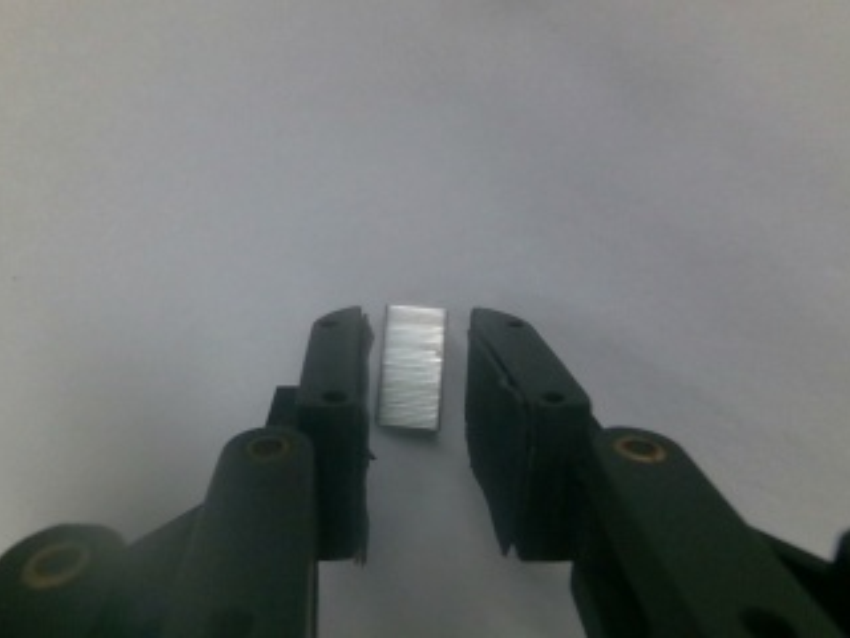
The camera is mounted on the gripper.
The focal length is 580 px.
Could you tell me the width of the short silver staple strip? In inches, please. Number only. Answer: 0.5
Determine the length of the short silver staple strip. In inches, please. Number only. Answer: 1.0
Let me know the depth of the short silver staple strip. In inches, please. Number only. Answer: 4.8
